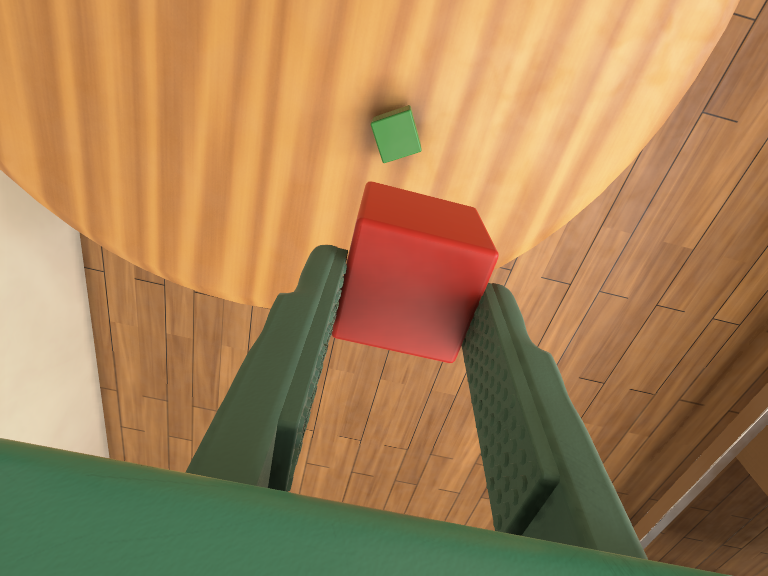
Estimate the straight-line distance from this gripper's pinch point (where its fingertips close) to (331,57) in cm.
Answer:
36.7

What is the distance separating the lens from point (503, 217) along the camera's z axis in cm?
50.0

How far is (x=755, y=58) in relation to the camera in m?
0.925

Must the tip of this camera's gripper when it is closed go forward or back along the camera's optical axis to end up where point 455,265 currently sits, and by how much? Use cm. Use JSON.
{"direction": "back", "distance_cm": 2.5}

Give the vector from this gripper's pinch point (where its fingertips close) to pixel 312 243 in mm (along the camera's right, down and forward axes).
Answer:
(-98, -52, 382)

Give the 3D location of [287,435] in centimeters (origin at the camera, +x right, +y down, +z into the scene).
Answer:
(-1.6, 2.5, 7.0)

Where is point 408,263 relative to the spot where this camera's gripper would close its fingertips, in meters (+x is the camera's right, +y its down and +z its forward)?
(-0.001, -0.003, -0.025)

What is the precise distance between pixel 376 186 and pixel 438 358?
62 millimetres

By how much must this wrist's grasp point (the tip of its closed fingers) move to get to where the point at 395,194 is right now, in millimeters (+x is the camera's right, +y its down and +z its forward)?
(-4, -28, -3)

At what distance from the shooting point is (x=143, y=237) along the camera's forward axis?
53.5cm

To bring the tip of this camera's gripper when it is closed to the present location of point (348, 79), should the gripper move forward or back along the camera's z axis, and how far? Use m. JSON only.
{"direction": "forward", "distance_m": 0.289}

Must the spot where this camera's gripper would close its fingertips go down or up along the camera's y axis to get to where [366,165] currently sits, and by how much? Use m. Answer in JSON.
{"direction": "up", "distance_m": 0.135}

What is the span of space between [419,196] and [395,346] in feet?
0.175

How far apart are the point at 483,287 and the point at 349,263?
0.040m

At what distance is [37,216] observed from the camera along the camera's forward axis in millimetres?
1044

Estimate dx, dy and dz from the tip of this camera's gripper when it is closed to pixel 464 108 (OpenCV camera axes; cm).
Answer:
(7.7, -18.5, 29.7)

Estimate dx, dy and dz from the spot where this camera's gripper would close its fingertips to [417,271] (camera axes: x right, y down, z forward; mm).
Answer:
(2, -1, -24)

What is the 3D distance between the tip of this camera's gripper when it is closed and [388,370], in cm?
129.4

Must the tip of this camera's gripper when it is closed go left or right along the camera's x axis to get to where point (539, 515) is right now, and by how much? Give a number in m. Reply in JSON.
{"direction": "right", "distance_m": 0.020}

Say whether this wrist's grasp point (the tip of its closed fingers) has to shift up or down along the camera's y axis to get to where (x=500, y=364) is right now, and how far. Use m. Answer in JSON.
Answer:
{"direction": "down", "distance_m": 0.022}
